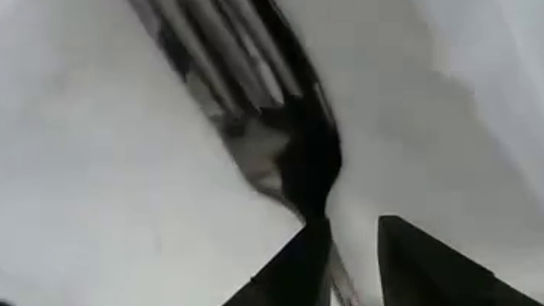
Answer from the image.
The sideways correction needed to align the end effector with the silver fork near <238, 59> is 26 millimeters left.
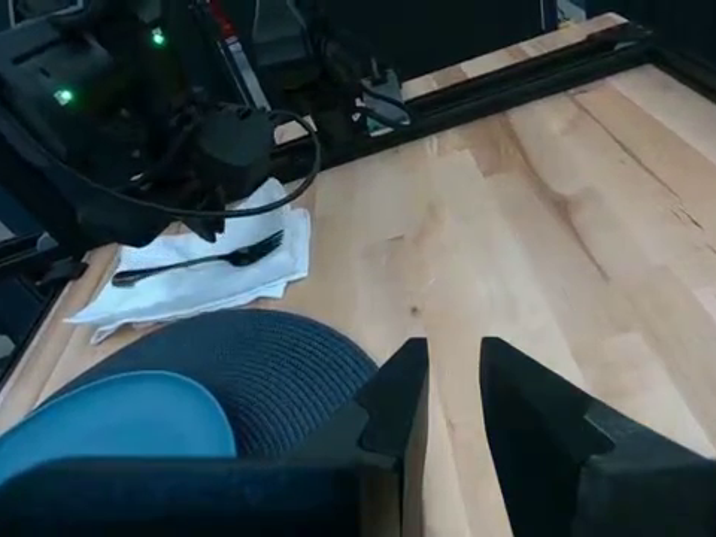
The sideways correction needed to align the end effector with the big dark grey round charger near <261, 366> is 121 millimeters left.
